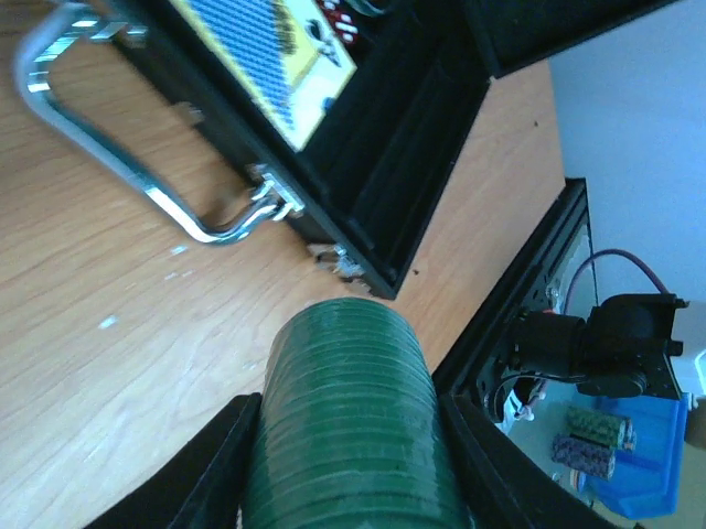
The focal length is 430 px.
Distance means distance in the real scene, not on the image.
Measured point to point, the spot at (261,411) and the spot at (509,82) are 0.449 m apart.
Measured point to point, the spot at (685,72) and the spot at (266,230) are 0.566 m apart.
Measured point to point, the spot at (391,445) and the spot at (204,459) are 0.030 m apart.
